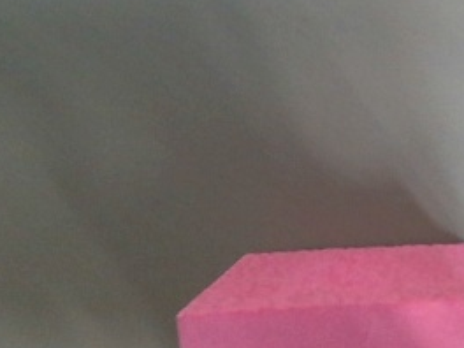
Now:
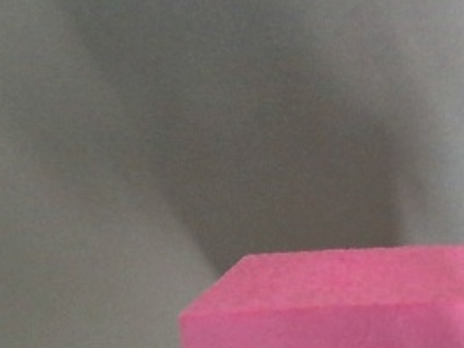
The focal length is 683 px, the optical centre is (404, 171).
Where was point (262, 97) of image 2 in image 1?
[407, 188]
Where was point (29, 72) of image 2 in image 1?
[95, 169]
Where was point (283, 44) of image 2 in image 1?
[433, 119]
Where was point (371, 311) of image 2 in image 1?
moved
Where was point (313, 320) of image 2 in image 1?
moved
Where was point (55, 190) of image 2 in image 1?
[133, 322]
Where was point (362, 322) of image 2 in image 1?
moved
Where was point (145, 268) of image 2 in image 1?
out of view
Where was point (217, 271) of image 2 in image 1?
out of view
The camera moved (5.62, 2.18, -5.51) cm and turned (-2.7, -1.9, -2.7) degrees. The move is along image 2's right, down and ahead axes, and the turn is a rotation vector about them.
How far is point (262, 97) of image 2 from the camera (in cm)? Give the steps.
In image 1: (407, 188)
Lens distortion: small
Corrected for the turn = (407, 188) rotated by (2.7, 1.9, 2.7) degrees = (430, 156)
Disparity in x = 430 - 262 = 168 px
Pixels from centre = 430 - 404 = 26 px
Depth = (focal length * move right - pixels from centre * move ahead) / disparity = (683 * 5.62 - 26 * (-5.51)) / 168 = (3838.46 - (-143.26)) / 168 = 3981.72 / 168 = 23.7 cm
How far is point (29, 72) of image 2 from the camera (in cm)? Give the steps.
In image 1: (95, 169)
Lens distortion: too large to triangulate
Estimated depth ≈ 23.7 cm
